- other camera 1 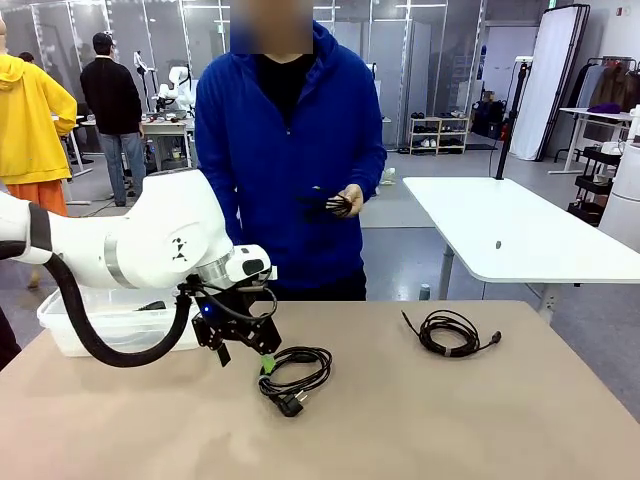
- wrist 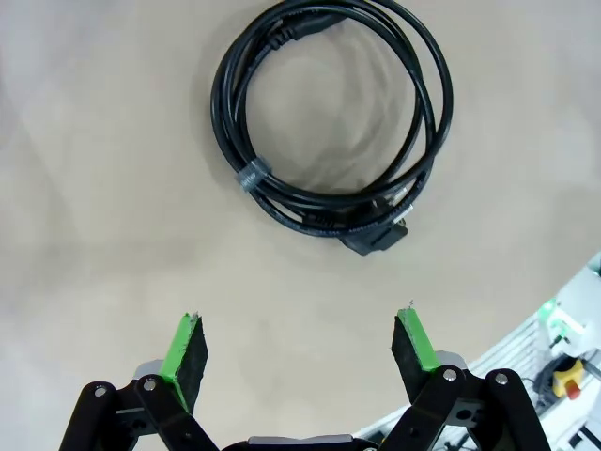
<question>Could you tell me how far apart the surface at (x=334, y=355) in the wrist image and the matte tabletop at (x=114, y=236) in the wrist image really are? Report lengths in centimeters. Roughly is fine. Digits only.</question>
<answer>20</answer>
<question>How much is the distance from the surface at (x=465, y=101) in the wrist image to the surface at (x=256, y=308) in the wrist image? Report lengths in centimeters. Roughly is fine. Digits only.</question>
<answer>23</answer>
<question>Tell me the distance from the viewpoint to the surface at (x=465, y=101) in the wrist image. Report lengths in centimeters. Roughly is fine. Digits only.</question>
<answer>23</answer>
